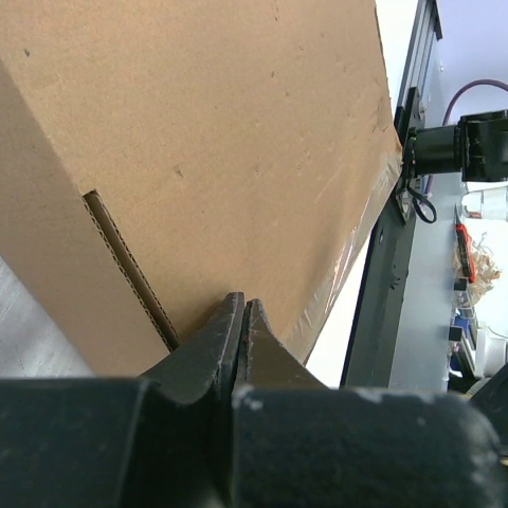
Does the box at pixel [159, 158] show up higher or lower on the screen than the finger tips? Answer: Higher
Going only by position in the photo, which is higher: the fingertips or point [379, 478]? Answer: The fingertips
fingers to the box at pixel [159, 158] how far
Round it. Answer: About 6 cm
